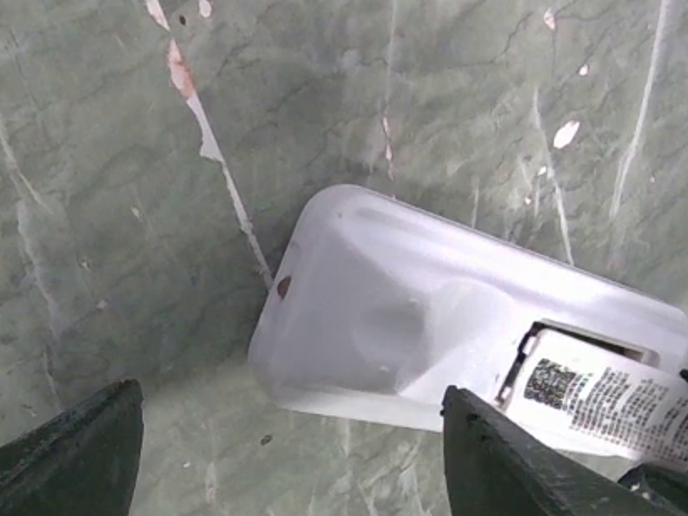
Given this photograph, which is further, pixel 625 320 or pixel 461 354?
pixel 625 320

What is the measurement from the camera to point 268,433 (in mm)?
171

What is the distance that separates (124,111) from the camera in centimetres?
13.1

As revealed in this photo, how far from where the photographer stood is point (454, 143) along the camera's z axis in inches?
6.65

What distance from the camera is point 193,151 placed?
0.459 ft

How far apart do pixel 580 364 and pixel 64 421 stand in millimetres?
116

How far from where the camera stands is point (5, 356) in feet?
0.442

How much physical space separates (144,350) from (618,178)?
0.132 m

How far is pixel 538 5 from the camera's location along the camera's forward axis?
0.168m

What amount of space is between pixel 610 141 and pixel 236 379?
11.4cm

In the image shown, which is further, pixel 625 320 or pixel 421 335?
pixel 625 320

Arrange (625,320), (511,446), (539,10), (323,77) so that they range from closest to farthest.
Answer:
(511,446) → (323,77) → (539,10) → (625,320)

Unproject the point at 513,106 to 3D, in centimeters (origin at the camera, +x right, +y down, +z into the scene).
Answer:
(3.9, -3.5, 17.3)

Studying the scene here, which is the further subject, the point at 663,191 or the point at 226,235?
the point at 663,191

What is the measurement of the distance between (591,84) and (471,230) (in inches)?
2.07

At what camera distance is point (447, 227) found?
0.156 meters

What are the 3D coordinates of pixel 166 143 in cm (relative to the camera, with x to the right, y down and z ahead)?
(-3.3, -2.1, 13.7)

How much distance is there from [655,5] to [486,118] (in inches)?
2.13

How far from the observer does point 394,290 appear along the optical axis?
0.148 m

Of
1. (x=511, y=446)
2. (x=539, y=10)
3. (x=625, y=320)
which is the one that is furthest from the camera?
(x=625, y=320)

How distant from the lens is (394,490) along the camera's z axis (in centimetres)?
19.9

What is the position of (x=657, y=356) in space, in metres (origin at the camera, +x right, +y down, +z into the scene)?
(0.085, 0.027, 0.197)

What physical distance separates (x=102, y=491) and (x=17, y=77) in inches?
2.79
